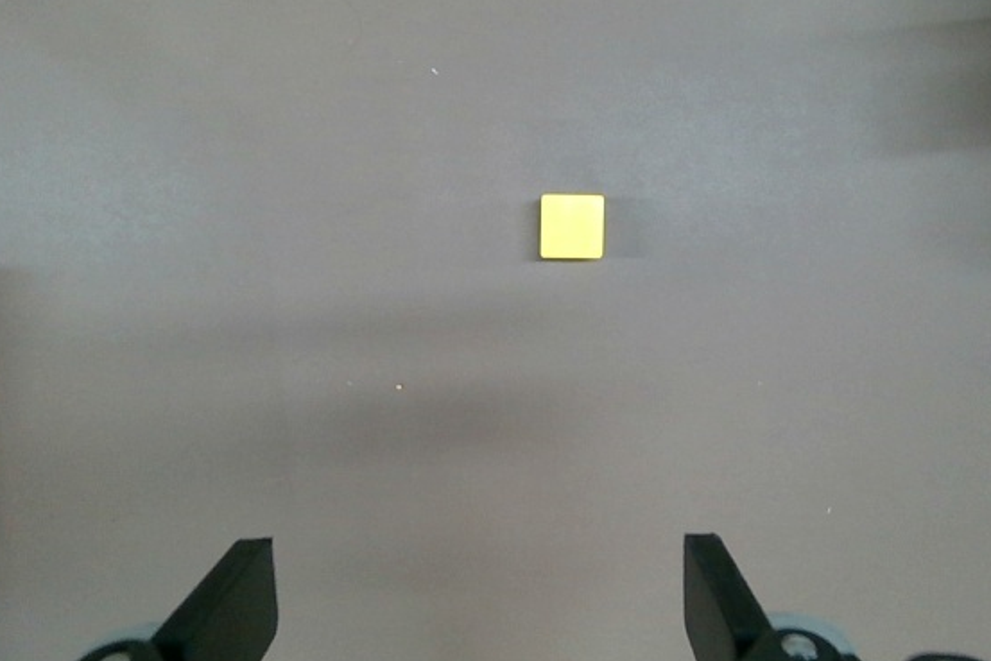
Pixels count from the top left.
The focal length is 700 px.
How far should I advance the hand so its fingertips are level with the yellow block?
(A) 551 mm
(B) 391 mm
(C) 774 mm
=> (B) 391 mm
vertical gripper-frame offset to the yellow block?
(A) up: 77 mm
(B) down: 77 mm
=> (A) up: 77 mm
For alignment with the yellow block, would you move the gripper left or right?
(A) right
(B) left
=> (A) right
